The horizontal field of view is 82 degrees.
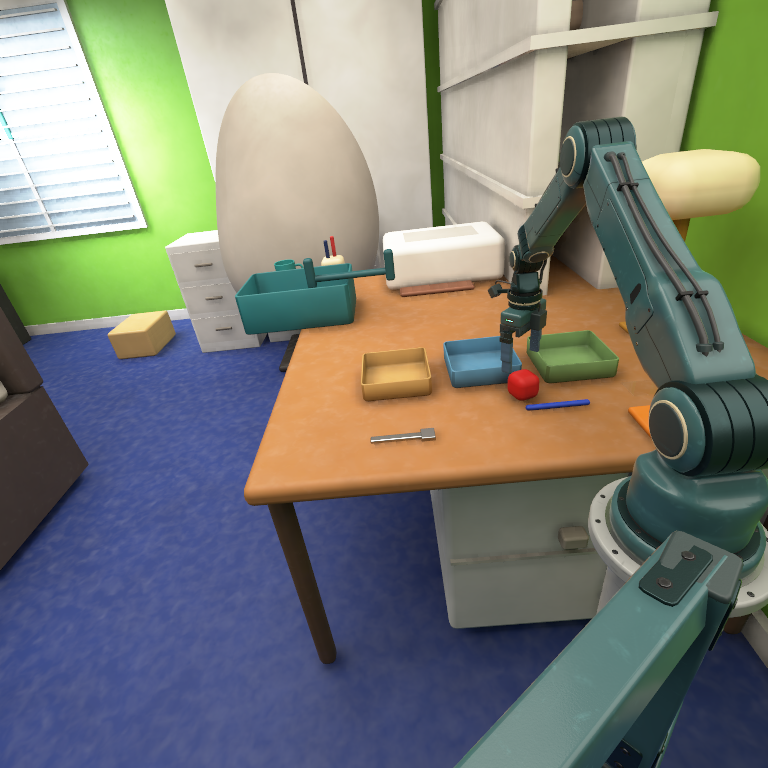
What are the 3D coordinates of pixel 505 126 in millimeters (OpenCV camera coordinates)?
(424, -898, 1544)

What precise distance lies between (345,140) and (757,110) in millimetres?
1747

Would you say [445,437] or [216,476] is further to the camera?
[216,476]

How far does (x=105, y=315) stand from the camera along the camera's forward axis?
12.992 feet

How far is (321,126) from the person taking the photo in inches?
87.03

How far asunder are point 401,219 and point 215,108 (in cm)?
139.9

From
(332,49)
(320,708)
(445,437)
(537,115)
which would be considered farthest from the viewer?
(332,49)

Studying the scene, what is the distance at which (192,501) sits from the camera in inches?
76.17

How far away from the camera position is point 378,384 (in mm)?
1053

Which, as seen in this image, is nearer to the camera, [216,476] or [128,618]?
[128,618]

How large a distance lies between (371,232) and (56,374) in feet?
8.42

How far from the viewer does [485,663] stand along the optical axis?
4.080 ft

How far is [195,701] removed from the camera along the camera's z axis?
1.24m

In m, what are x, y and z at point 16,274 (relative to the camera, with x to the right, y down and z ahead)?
(-3.120, -0.930, 3.761)

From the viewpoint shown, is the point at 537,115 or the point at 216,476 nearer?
the point at 537,115

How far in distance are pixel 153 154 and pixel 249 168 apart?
1643 millimetres

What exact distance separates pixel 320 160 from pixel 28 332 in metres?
3.47

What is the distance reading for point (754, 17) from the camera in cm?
103.8

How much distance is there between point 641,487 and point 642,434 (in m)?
0.49

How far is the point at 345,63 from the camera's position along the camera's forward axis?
2.75 m

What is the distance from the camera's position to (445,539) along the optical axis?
109.5 centimetres

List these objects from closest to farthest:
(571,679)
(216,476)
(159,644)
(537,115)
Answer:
(571,679) < (537,115) < (159,644) < (216,476)

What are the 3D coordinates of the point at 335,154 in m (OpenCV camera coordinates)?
(-0.246, -1.164, 2.247)
